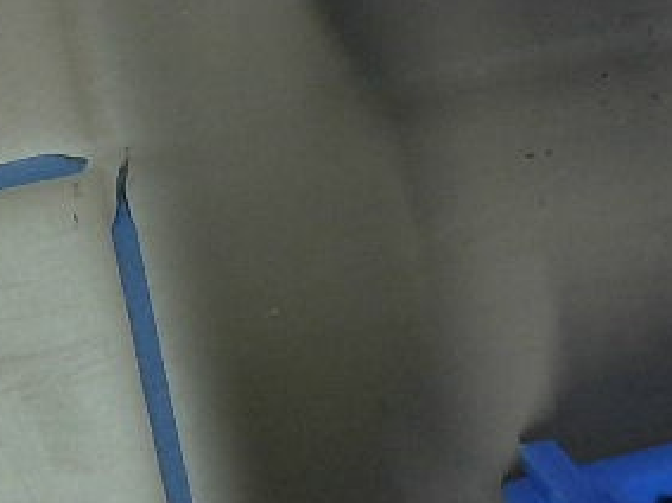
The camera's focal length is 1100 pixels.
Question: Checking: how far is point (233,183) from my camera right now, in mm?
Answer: That's 424 mm.

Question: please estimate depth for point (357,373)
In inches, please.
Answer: 17.4 in from the camera.

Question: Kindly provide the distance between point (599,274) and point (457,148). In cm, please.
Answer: Looks like 7.4 cm.

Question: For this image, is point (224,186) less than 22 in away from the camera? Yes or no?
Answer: Yes.

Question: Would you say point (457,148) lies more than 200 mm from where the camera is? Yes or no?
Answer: Yes.

